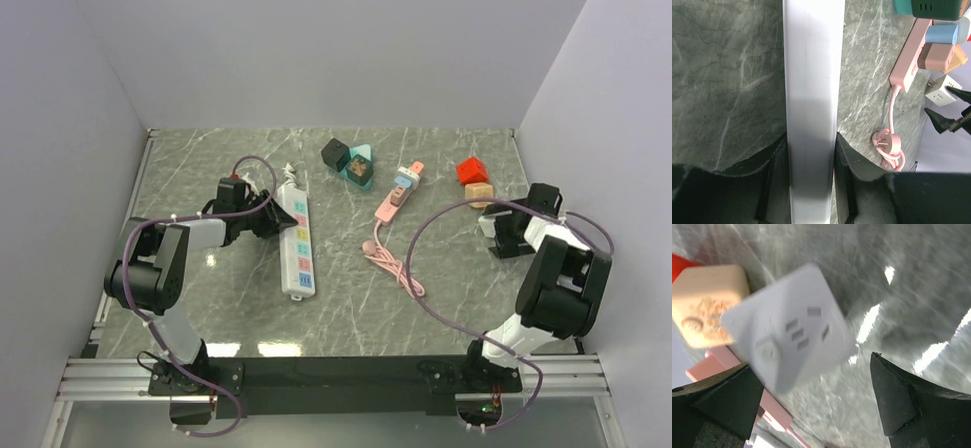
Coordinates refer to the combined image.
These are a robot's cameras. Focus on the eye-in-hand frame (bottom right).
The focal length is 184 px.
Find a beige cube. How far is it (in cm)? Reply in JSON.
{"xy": [709, 301], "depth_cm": 14.3}
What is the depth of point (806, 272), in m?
0.096
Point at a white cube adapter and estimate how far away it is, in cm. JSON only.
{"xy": [791, 343], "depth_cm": 10.3}
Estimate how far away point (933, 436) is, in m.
0.064
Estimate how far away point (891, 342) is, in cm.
14.7
